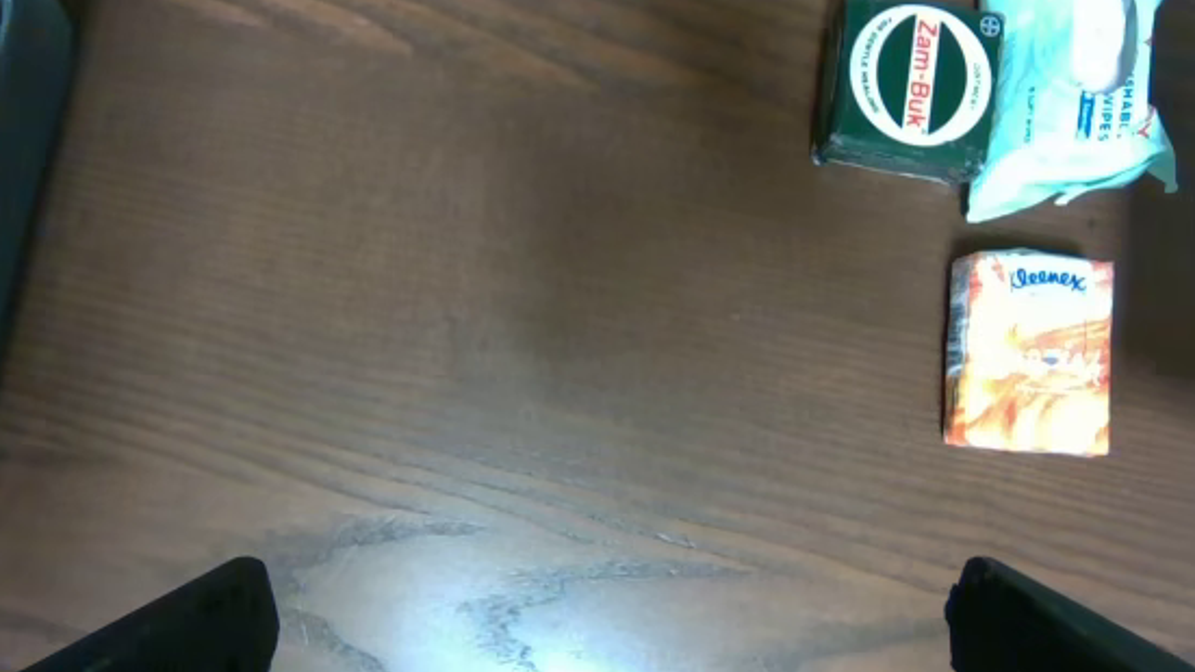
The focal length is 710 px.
Q1. To move the green tin at pixel (x=907, y=96) off the picture by the shortest route, should it be slid left or right?
A. left B. right
A1. B

Q2. Dragging the green tin at pixel (x=907, y=96) to the left in the image: away from the centre or toward the centre?
A. toward the centre B. away from the centre
A2. A

